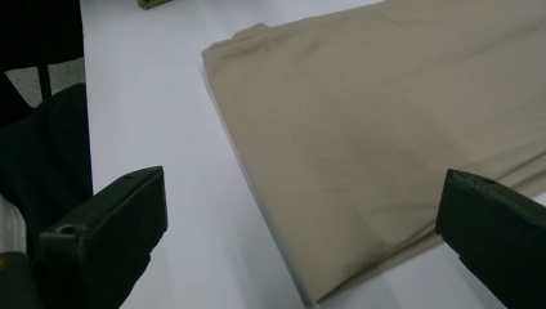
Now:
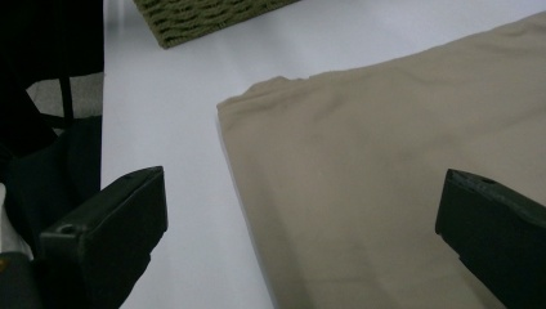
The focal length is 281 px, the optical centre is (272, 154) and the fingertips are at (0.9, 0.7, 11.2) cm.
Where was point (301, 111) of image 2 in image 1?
[283, 52]
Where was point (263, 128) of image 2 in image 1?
[247, 69]
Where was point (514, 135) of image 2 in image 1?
[478, 63]
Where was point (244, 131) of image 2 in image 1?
[229, 74]
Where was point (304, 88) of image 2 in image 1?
[285, 31]
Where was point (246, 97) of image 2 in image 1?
[231, 41]
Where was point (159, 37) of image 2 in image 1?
out of view
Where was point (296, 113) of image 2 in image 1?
[279, 54]
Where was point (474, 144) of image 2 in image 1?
[443, 72]
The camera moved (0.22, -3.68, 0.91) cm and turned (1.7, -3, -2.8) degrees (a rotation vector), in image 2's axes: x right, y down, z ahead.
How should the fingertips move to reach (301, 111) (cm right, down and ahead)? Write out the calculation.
In image 1: (283, 52)
Lens distortion: small
With the camera's turn undone = (283, 52) rotated by (-1.7, 3, 2.8) degrees = (302, 62)
Parallax in y = 62 - 111 = -49 px
Pixels from centre = 62 - 154 = -92 px
Depth = (focal length * move down - pixels from centre * move ahead) / parallax = (281 * (-3.68) - (-92) * 0.91) / (-49) = (-1034.08 - (-83.72)) / (-49) = -950.36 / (-49) = 19.4 cm
Right of the camera = (x - centre x) * depth / focal length = (301 - 272) * 19.4 / 281 = 2.0 cm
Down from the camera = (y - centre y) * depth / focal length = (111 - 154) * 19.4 / 281 = -3.0 cm
Offset = (right, down, depth) - fingertips = (2.0, -3.0, 19.4) - (0.9, 0.7, 11.2) = (1.1, -3.7, 8.2) cm
Between the fingers? no
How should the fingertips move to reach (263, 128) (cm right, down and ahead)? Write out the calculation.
In image 1: (247, 69)
Lens distortion: small
With the camera's turn undone = (247, 69) rotated by (-1.7, 3, 2.8) degrees = (266, 78)
Parallax in y = 78 - 128 = -50 px
Pixels from centre = 78 - 154 = -76 px
Depth = (focal length * move down - pixels from centre * move ahead) / parallax = (281 * (-3.68) - (-76) * 0.91) / (-50) = (-1034.08 - (-69.16)) / (-50) = -964.92 / (-50) = 19.3 cm
Right of the camera = (x - centre x) * depth / focal length = (263 - 272) * 19.3 / 281 = -0.6 cm
Down from the camera = (y - centre y) * depth / focal length = (128 - 154) * 19.3 / 281 = -1.8 cm
Offset = (right, down, depth) - fingertips = (-0.6, -1.8, 19.3) - (0.9, 0.7, 11.2) = (-1.5, -2.5, 8.1) cm
Between the fingers? no
